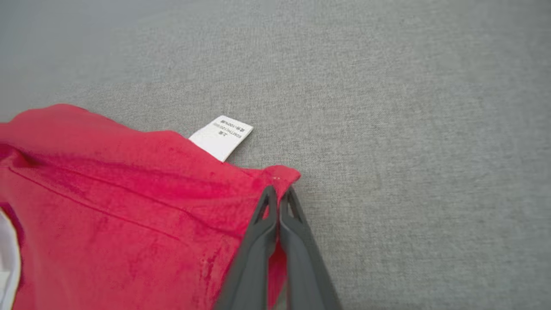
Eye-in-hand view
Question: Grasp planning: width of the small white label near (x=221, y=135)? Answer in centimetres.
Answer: Approx. 2.6 centimetres

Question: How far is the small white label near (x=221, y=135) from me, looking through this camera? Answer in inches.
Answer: Approx. 4.9 inches

